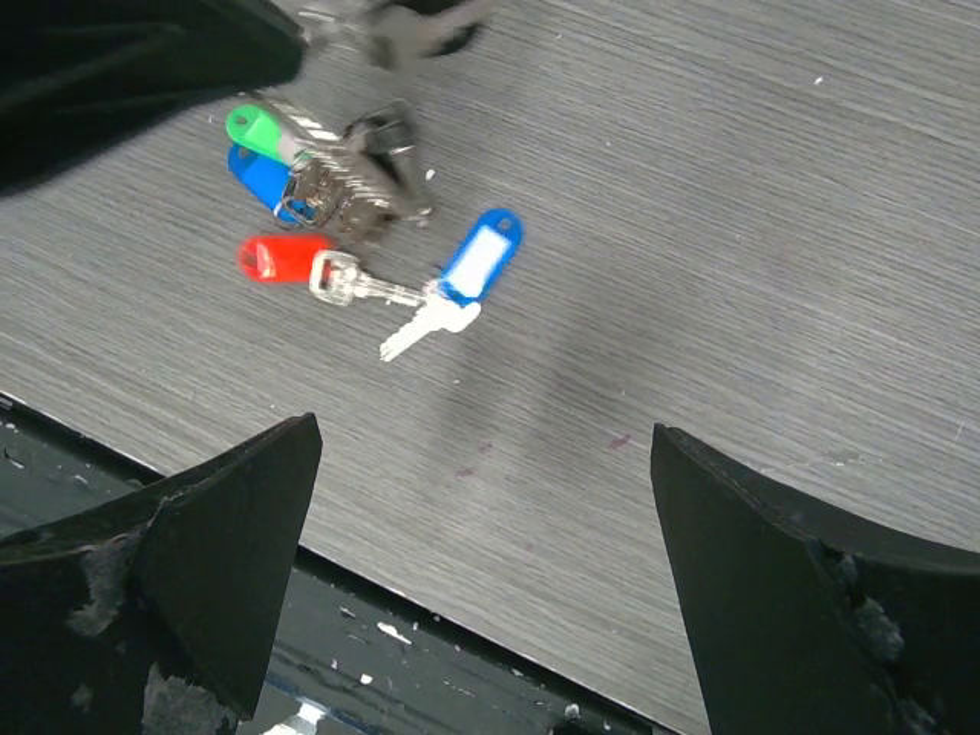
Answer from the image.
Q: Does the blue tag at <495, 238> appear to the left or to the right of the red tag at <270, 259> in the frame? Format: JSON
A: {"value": "right"}
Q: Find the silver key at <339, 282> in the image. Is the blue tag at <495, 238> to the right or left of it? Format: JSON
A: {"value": "right"}
